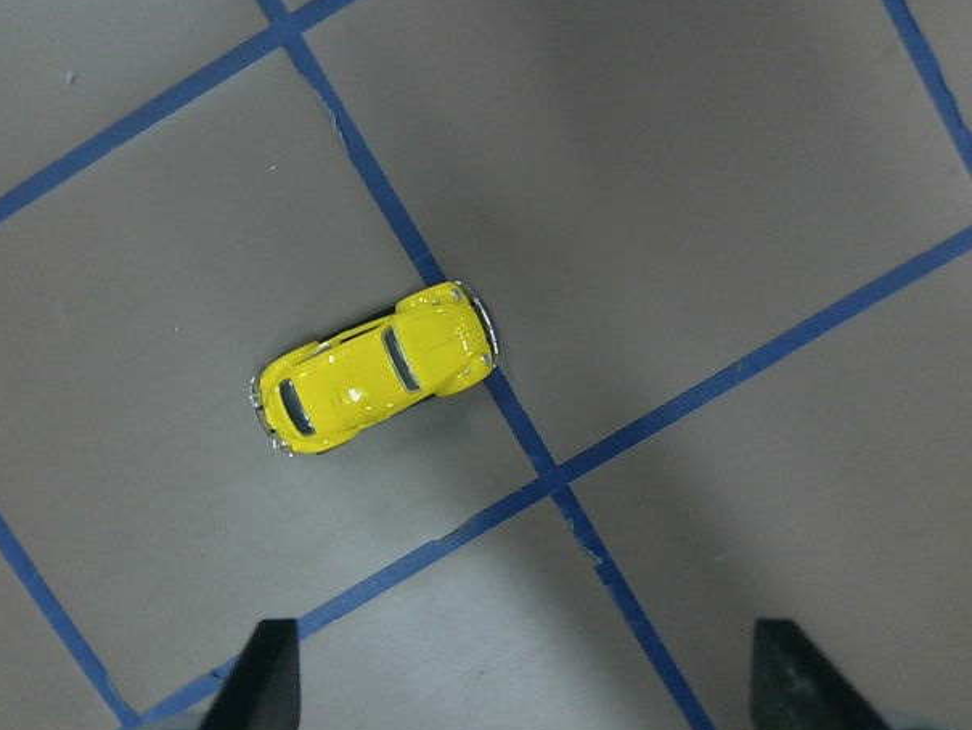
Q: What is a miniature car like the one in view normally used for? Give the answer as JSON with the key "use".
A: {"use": "playing with or collecting"}
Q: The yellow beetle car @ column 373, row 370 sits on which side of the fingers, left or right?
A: left
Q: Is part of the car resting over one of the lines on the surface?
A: Yes, its front end is.
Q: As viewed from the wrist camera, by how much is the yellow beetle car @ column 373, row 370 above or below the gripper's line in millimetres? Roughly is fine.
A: up by 41
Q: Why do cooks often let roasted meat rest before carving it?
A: Resting helps the meat keep more of its juices when it is cut.
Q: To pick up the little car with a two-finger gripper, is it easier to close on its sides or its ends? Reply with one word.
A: Sides
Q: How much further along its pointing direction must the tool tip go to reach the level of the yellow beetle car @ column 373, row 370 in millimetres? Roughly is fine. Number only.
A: 158
